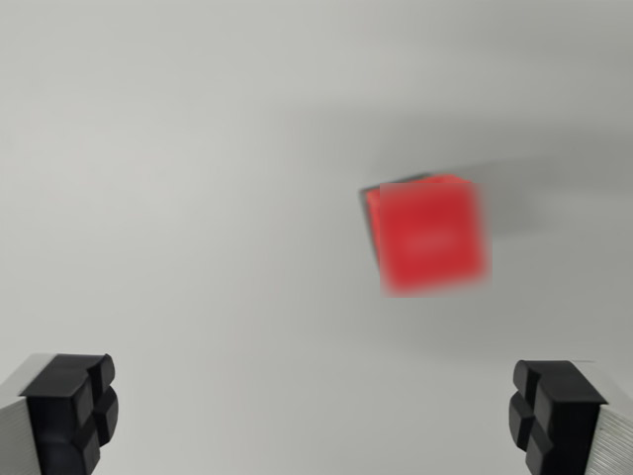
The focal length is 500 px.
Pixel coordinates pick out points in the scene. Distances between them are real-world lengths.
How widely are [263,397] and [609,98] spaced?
1.156ft

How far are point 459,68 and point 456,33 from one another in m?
0.024

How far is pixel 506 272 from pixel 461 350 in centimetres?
7.3

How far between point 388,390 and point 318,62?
0.868 ft

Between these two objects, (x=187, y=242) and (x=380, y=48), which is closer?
(x=380, y=48)

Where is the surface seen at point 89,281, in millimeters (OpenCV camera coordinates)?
(-186, 33, 399)

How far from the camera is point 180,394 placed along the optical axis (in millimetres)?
420

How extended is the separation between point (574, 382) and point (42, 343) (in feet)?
1.389

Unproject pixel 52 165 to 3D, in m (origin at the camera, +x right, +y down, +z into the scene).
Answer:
(-0.205, -0.056, 0.380)

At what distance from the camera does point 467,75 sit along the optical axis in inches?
14.30

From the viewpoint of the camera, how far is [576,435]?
90mm

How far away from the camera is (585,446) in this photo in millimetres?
90

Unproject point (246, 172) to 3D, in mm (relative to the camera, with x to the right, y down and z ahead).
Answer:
(-59, -51, 380)

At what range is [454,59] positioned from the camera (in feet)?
1.185

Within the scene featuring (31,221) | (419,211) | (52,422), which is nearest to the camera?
(52,422)

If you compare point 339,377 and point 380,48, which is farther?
point 339,377

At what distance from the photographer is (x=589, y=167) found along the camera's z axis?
376 mm

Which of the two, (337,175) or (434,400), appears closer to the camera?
(337,175)

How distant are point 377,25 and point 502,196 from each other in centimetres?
15.6

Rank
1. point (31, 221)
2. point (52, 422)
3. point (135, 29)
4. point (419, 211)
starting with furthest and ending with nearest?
1. point (31, 221)
2. point (135, 29)
3. point (419, 211)
4. point (52, 422)

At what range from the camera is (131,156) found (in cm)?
37.8

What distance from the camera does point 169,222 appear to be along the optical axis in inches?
15.29

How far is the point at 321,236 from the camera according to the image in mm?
390
